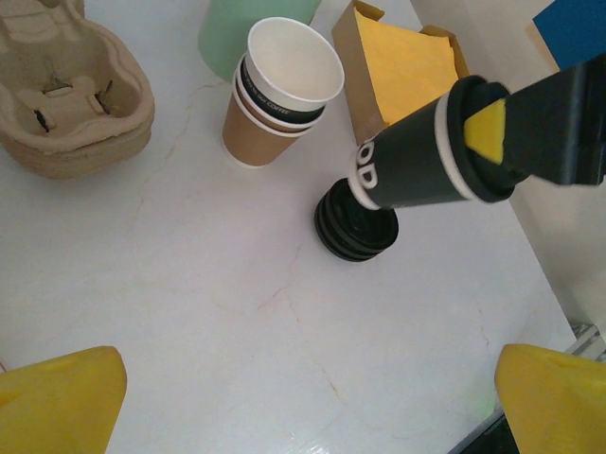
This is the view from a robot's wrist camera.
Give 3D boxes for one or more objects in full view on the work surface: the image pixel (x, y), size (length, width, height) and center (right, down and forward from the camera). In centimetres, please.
1. stacked paper cup: [288, 74]; [8.5, 8.4, 13.4]; [-3.3, -11.5, 36.3] cm

